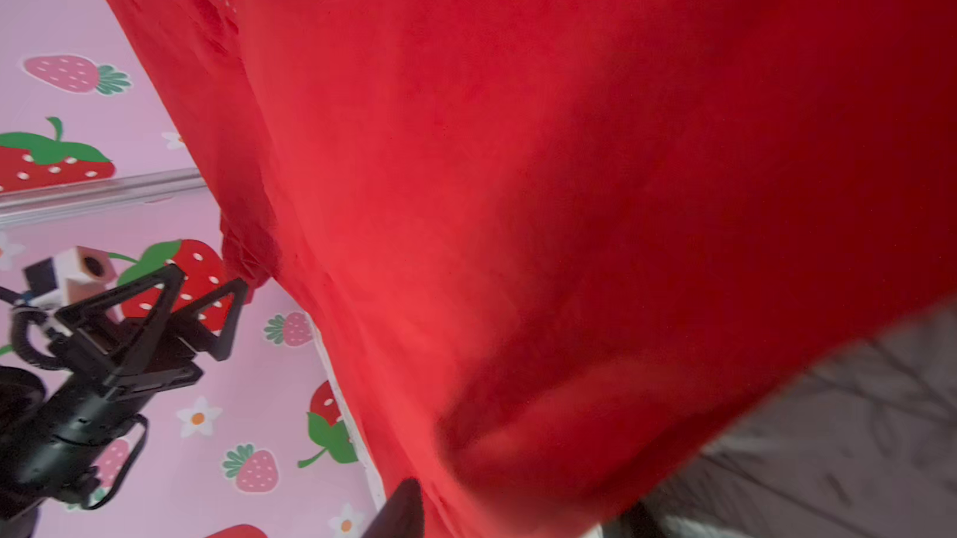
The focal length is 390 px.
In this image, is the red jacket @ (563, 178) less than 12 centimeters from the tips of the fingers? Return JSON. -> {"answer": true}
